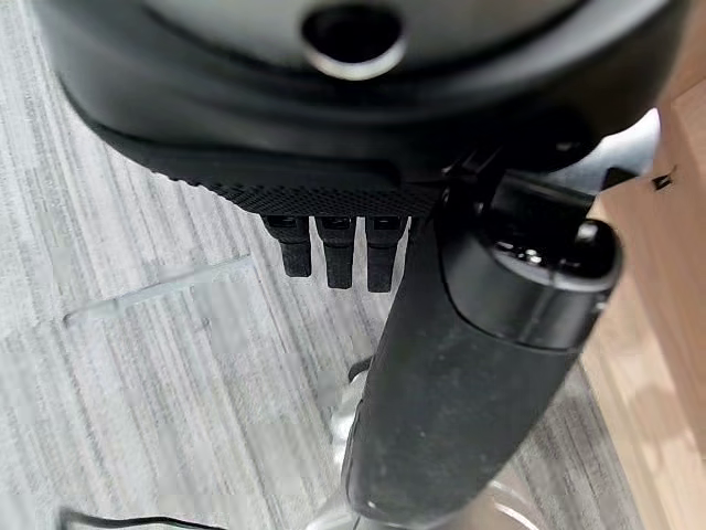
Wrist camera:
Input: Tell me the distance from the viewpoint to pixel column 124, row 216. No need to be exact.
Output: About 0.60 m.
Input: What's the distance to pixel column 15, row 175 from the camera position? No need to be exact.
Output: About 0.59 m.
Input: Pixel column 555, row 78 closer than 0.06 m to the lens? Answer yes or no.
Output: Yes.
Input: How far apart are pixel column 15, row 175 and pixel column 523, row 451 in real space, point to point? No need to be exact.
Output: About 1.05 m.
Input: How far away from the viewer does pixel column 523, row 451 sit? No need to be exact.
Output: About 0.64 m.
